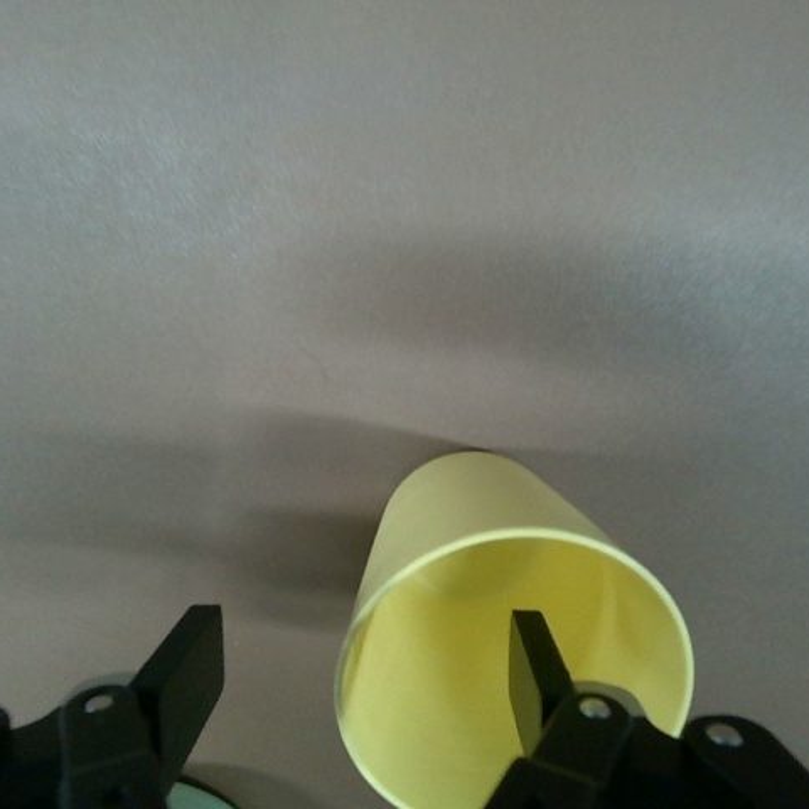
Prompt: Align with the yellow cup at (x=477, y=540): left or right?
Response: right

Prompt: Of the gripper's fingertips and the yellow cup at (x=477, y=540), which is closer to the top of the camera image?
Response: the yellow cup at (x=477, y=540)

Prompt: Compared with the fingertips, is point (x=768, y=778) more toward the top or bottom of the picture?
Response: bottom

